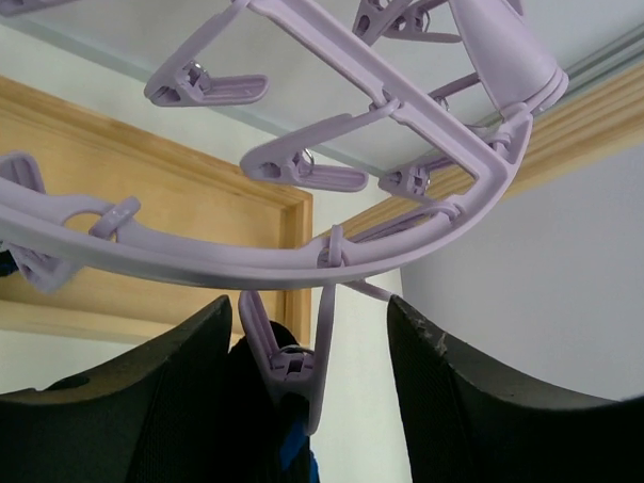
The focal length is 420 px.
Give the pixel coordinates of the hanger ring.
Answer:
[244, 267]

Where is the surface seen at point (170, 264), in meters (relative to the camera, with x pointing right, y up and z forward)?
(-0.038, -0.006, 0.104)

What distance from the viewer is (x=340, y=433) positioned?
57.4cm

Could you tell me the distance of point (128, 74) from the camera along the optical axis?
22.11 inches

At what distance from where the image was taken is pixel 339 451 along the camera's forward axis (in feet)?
1.848

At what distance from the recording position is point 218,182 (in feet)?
1.844

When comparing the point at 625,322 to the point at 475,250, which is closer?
the point at 625,322

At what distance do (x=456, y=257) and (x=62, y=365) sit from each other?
596 mm

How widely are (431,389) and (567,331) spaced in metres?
0.578

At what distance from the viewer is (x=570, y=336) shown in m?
0.565

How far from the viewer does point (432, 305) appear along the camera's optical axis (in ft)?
2.453

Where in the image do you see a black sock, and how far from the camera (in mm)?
(262, 434), 147 mm

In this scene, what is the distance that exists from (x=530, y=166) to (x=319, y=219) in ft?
1.320

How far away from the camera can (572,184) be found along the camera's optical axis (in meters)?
0.603

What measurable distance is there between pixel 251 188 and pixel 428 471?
1.686 feet

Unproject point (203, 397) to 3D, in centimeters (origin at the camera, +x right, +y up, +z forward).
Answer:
(-3.1, -4.0, 10.6)

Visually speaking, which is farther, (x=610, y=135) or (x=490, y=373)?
(x=610, y=135)

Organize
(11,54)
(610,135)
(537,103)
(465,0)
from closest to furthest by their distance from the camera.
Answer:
1. (465,0)
2. (537,103)
3. (610,135)
4. (11,54)

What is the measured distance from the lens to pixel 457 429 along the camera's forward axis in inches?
2.96
